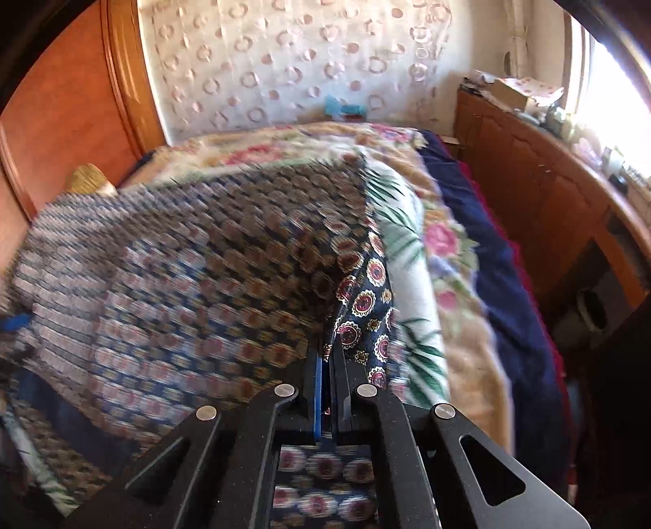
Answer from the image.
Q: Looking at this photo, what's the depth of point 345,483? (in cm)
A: 10.3 cm
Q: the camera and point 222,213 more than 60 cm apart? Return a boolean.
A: false
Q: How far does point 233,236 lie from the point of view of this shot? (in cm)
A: 21.1 cm
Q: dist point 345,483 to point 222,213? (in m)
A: 0.247 m
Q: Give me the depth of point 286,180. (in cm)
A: 25.6 cm
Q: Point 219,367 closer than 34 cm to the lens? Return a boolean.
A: true
